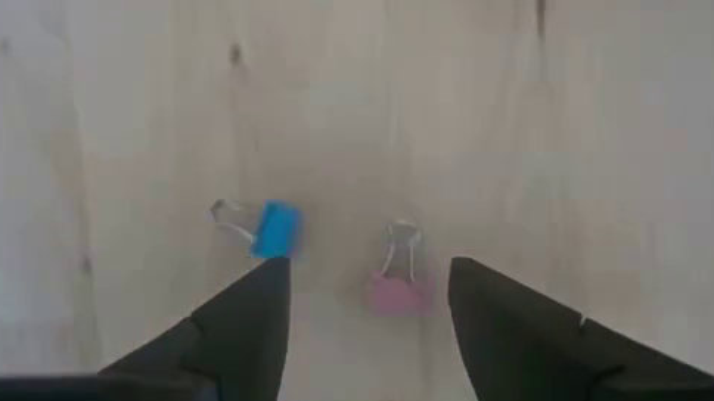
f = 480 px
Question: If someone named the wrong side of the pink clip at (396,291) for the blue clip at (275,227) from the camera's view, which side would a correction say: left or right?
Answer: left

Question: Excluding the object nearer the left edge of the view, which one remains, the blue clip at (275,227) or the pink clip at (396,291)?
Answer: the pink clip

